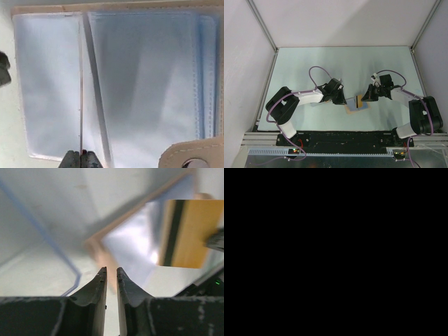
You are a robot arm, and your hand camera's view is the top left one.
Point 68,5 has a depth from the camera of 0.196 m.
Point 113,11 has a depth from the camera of 0.170 m.
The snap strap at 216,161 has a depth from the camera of 0.124 m.
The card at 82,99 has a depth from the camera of 0.202 m.
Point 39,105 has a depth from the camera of 0.225 m.
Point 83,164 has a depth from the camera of 0.123 m.
